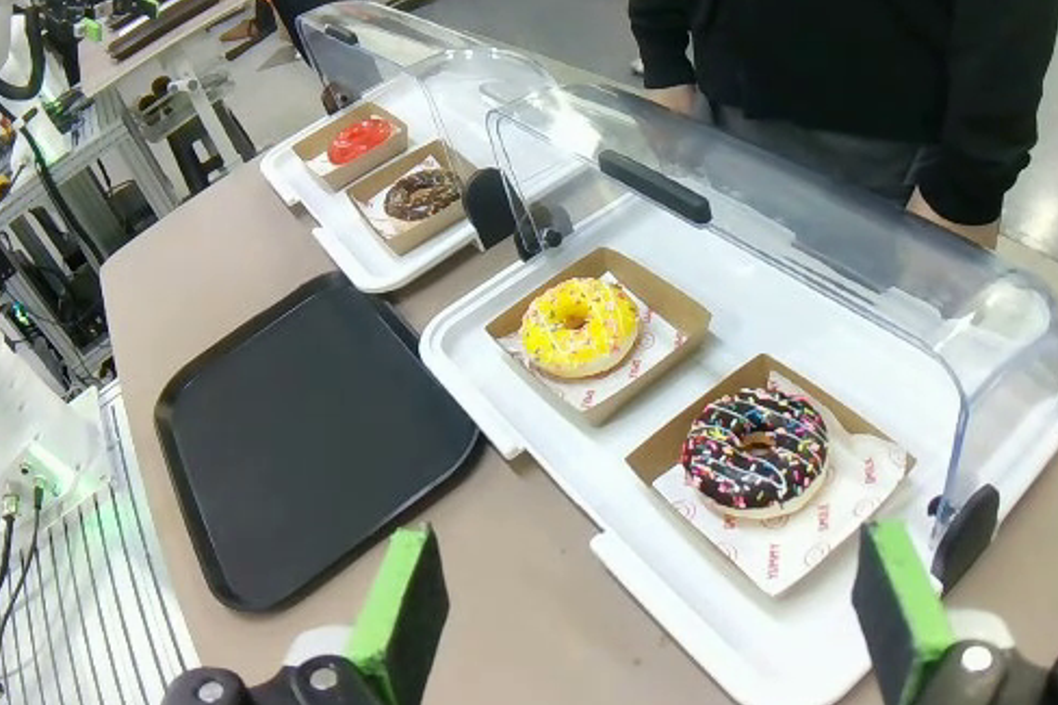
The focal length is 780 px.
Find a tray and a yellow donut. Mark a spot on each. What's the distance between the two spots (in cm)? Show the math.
Tray: at (306, 430), depth ≈ 64.3 cm
Yellow donut: at (582, 322), depth ≈ 62.4 cm
Offset across the image ≈ 26.3 cm
Depth offset = 64.3 - 62.4 = 1.9 cm
Total distance = √(offset across the image² + depth offset²) = √(26.3² + 1.9²) = 26.4 cm
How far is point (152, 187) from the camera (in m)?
2.142
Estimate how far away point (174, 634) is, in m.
0.661
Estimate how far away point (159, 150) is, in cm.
262.4
